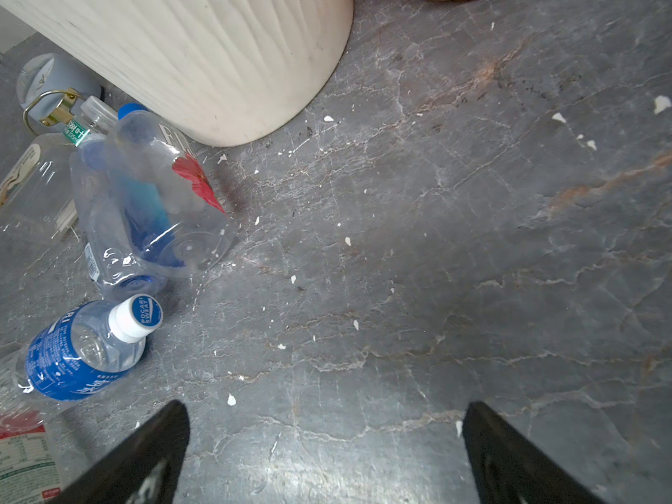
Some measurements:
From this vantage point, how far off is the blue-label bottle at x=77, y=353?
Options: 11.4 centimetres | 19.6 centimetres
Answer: 19.6 centimetres
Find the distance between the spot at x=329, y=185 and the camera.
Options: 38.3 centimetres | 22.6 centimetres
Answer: 22.6 centimetres
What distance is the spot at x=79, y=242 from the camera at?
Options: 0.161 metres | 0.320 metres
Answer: 0.320 metres
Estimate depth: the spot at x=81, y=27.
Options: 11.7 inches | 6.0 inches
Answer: 6.0 inches
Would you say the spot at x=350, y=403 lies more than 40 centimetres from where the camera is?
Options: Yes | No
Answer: No
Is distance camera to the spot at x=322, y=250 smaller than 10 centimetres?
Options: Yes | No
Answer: No
